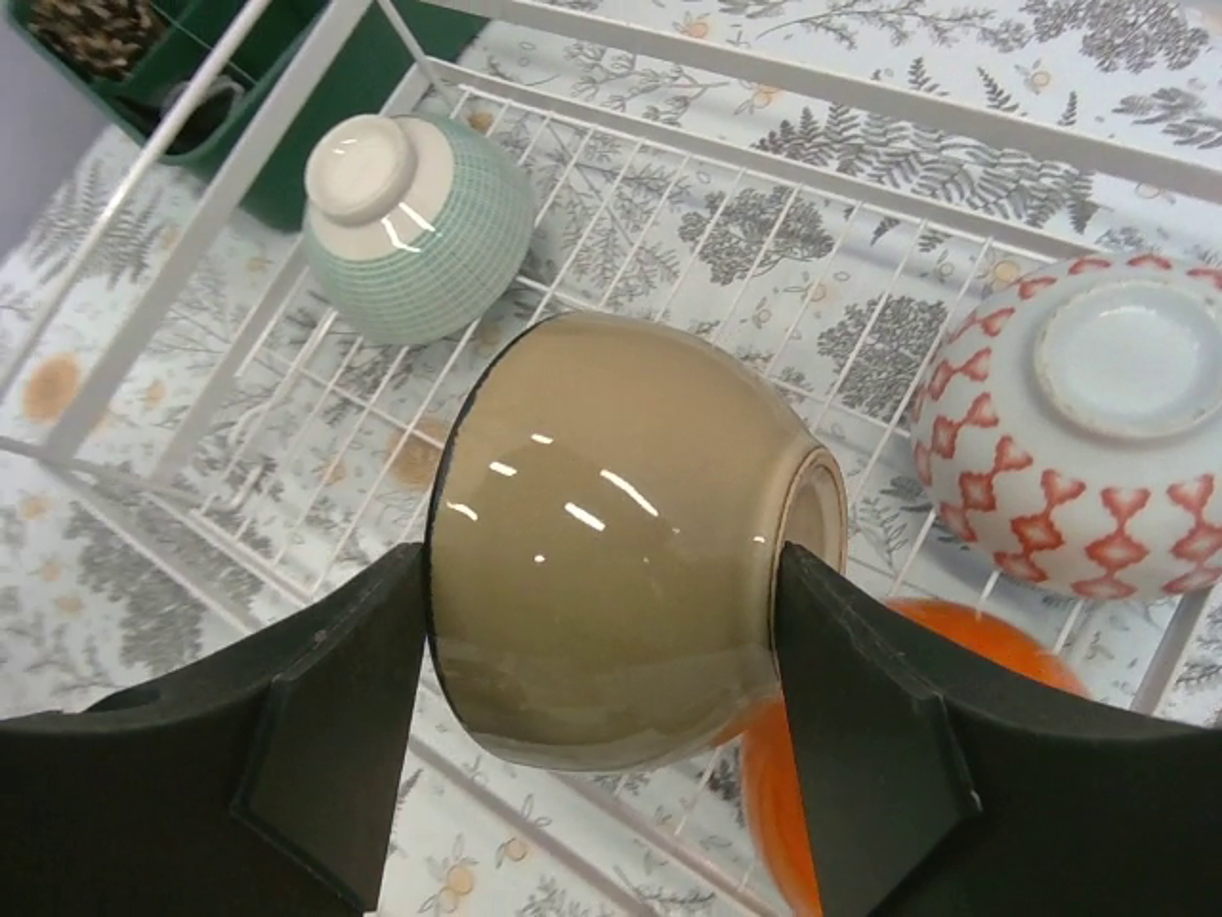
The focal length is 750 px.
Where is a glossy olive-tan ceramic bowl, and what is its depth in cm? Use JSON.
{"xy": [631, 478], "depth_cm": 13.7}
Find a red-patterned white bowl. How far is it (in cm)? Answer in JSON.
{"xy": [1066, 419], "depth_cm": 20.9}
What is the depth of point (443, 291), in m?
0.321
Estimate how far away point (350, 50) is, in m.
0.389
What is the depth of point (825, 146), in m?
0.366
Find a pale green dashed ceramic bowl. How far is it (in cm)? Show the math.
Pixel: (417, 230)
Edges: (304, 227), (531, 234)
Apparent size = √((531 − 304)² + (234 − 227)²) = 227 px
True size ≈ 9.9 cm
Depth = focal length × true size / apparent size = 750 × 9.9 / 227 = 32.7 cm
